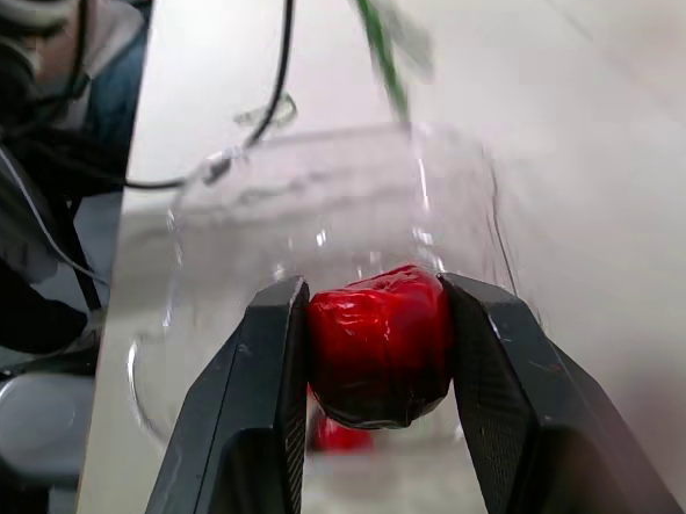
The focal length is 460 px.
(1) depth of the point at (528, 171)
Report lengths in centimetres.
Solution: The point at (528, 171) sits about 29.8 cm away.
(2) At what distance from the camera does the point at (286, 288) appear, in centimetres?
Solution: The point at (286, 288) sits about 9.2 cm away.
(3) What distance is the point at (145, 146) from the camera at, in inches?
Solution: 15.4 in, roughly.
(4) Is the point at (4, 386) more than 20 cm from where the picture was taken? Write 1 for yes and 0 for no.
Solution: 1
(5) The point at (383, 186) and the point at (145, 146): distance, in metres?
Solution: About 0.218 m.
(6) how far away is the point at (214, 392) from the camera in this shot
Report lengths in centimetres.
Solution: The point at (214, 392) sits about 6.3 cm away.
